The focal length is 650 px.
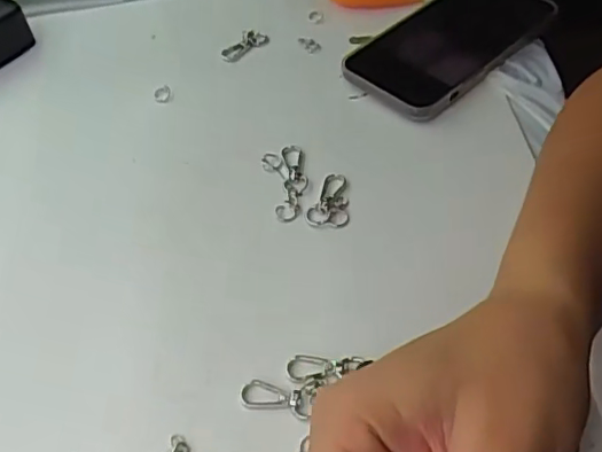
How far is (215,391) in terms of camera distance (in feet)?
1.058

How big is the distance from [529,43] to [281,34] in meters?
0.183

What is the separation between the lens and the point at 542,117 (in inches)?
16.21

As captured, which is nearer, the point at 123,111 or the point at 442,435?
the point at 442,435

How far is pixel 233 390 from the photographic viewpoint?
1.045 feet

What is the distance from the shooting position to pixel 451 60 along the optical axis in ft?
1.427

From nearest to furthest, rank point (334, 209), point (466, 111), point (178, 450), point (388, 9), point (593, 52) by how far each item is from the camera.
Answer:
point (178, 450) → point (334, 209) → point (466, 111) → point (388, 9) → point (593, 52)

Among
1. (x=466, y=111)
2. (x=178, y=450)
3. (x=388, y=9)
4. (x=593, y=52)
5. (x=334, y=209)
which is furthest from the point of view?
(x=593, y=52)

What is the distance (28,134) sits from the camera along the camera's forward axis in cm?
45.4

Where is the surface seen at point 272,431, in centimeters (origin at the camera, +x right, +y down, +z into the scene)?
(-1.3, 9.5, 30.4)

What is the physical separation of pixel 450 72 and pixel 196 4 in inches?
9.09

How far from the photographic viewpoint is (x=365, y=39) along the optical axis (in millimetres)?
472

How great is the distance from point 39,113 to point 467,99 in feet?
0.968

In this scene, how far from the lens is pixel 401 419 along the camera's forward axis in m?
0.180

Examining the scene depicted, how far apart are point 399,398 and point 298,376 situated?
141mm

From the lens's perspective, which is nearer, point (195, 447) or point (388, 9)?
point (195, 447)

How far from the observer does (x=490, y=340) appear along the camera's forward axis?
0.629 feet

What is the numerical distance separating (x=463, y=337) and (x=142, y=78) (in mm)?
350

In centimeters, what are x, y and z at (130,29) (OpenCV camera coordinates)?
(-13.6, -15.7, 52.5)

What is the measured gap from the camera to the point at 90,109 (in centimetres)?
45.8

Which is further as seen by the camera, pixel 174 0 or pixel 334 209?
pixel 174 0

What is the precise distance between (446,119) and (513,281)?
22.3 centimetres

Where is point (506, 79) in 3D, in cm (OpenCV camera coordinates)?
(13.9, -9.9, 43.1)
